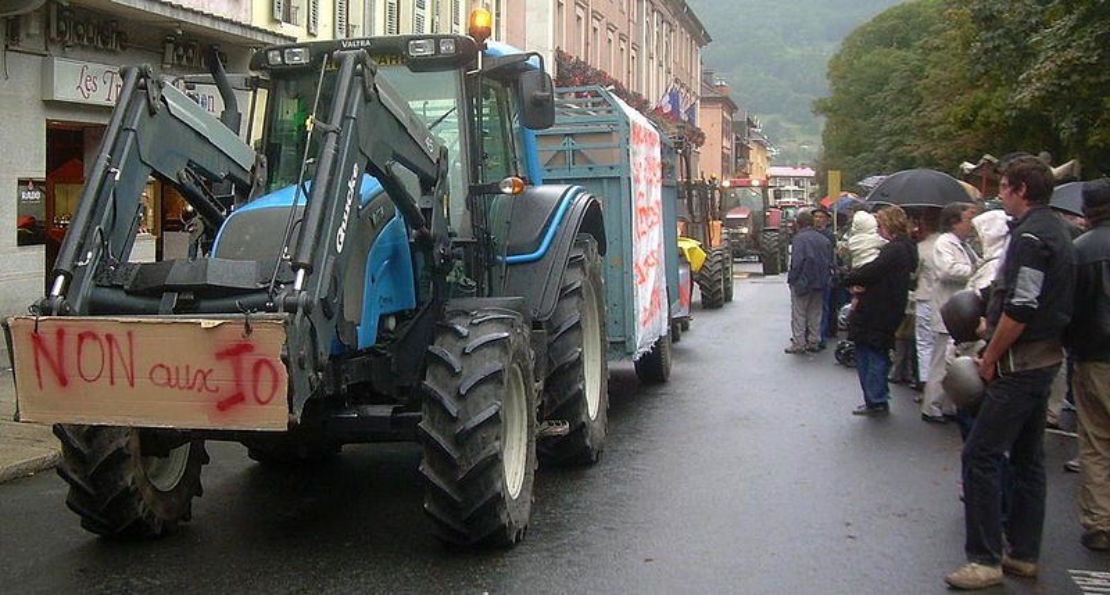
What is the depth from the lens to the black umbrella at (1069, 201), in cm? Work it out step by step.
Opposite edges: (1050, 202), (1082, 201)
Actual span across the line of sight ≈ 23.7 cm
Apparent span = √((1082 - 1050)² + (202 - 201)²) = 32 px
Focal length ≈ 1200 px
Depth = focal length · actual span / apparent span = 1200 · 23.7 / 32 = 888.8 cm
